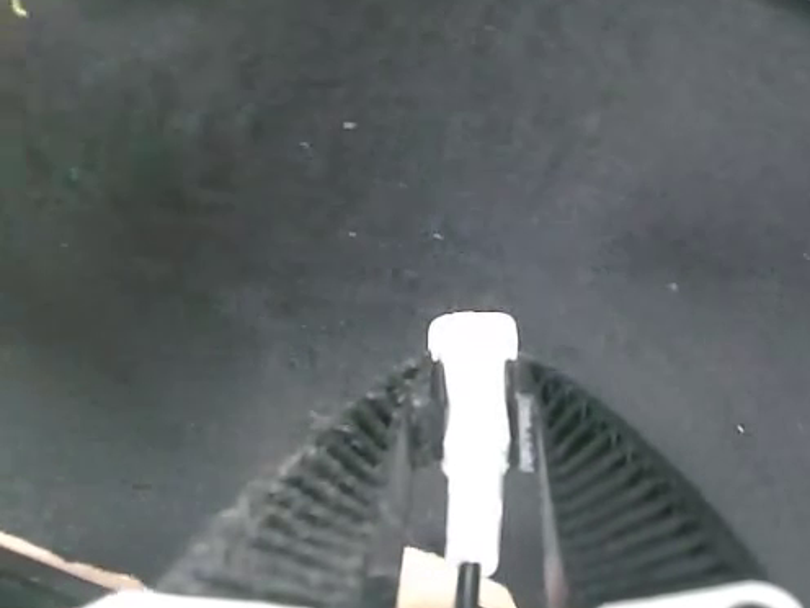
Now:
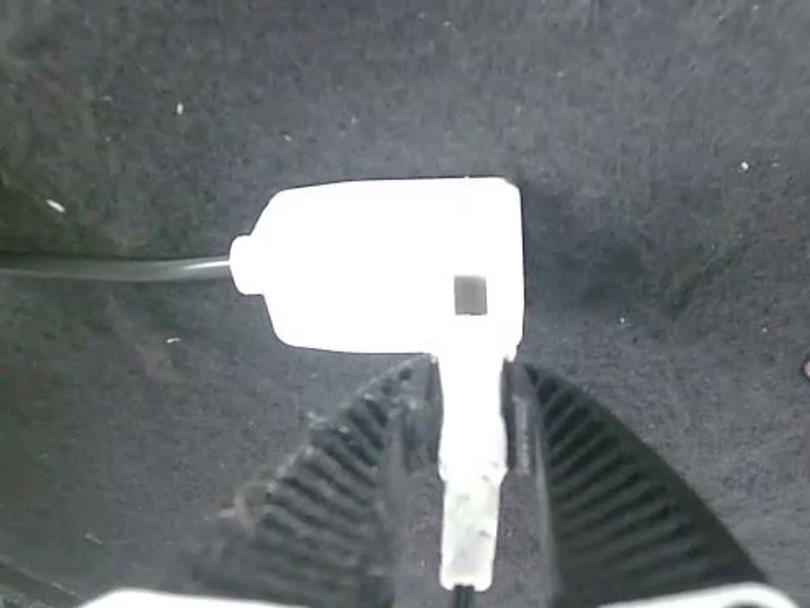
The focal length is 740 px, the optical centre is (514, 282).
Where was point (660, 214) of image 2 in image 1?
out of view
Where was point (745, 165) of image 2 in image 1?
out of view
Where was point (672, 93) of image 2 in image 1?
out of view
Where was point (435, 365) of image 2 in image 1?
moved
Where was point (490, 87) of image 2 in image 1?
out of view
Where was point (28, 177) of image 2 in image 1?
out of view
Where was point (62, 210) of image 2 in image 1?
out of view
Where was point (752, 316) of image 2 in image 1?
out of view
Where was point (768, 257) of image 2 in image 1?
out of view
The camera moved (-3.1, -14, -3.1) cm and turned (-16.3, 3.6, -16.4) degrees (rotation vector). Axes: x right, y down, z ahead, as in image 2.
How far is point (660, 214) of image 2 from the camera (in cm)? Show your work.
In image 1: out of view, so can't triangulate
Depth by eye ≈ 14.0 cm
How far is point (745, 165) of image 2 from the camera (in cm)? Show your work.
In image 1: out of view, so can't triangulate
Depth by eye ≈ 13.3 cm
